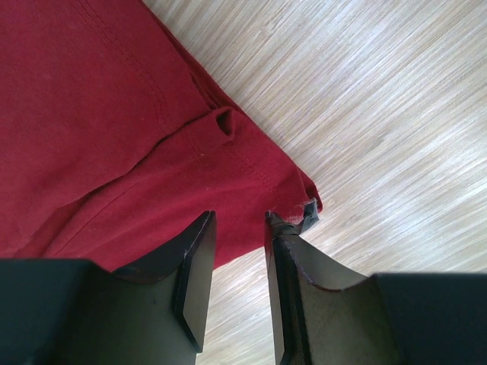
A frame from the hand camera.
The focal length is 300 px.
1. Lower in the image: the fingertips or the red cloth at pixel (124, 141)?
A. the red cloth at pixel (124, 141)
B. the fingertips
B
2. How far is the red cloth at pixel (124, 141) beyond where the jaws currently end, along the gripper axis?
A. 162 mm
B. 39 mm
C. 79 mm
B
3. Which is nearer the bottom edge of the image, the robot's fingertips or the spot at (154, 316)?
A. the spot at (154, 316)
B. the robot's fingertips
A
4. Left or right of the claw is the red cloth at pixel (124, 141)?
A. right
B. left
B
